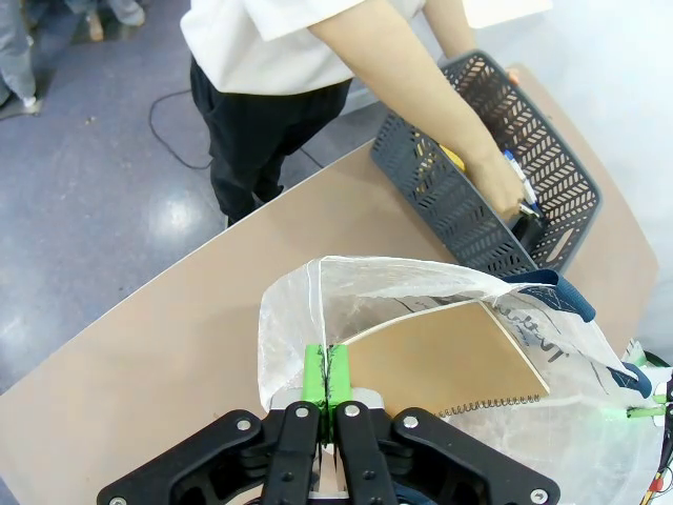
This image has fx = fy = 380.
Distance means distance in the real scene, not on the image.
Pixel x=251, y=37 and pixel x=155, y=291 sit about 0.338 m from each other.
Pixel x=63, y=392 and pixel x=309, y=425 sit about 0.410 m from each other.
Pixel x=461, y=334 and pixel x=328, y=399 sit about 0.110 m from each other.
Of pixel x=461, y=334 and pixel x=63, y=392, the more remote from the camera is pixel x=63, y=392.
Of pixel x=328, y=399 and pixel x=251, y=37, the one nearer the lens is pixel x=328, y=399.
Checking pixel x=309, y=425 against pixel x=187, y=433, the one with less depth is pixel x=309, y=425.
In this image, the depth of pixel x=155, y=291 is roughly 0.396 m.
